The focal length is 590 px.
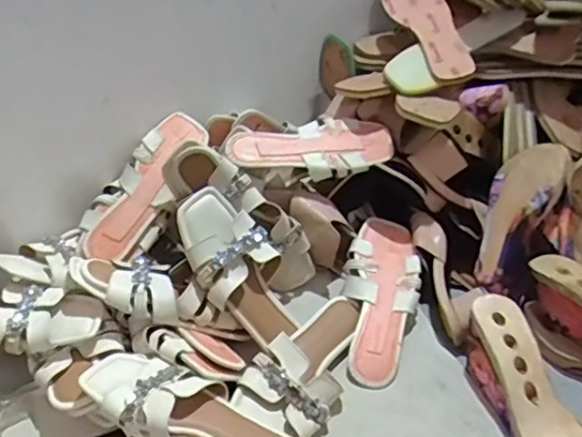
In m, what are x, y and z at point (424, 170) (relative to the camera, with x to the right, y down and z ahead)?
(0.177, -0.064, 0.794)

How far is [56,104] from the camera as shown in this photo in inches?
29.27

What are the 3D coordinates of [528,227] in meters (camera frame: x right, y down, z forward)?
(0.301, 0.011, 0.760)

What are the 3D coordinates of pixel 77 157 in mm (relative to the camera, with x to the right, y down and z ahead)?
(-277, -80, 765)

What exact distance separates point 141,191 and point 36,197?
13.2cm

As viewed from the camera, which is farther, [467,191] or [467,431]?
[467,191]

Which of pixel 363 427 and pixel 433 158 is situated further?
pixel 433 158

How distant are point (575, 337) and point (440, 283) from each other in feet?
0.550

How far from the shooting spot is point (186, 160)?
28.71 inches

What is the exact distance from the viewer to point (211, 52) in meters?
0.881

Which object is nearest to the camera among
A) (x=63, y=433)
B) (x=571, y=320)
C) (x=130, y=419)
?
(x=130, y=419)

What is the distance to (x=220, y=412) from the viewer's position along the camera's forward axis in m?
0.609

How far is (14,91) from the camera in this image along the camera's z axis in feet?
2.369

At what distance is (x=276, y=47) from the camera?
37.69 inches

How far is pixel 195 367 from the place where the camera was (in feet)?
2.079

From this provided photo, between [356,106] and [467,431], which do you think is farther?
[356,106]

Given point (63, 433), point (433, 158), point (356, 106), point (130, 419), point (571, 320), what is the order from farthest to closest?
1. point (356, 106)
2. point (433, 158)
3. point (571, 320)
4. point (63, 433)
5. point (130, 419)

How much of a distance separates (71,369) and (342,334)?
0.315m

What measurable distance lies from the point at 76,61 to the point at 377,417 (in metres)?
0.559

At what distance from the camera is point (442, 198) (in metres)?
0.815

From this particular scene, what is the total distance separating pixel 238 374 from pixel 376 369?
6.41 inches

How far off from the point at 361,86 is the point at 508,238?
278 millimetres

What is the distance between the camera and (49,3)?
2.312 feet
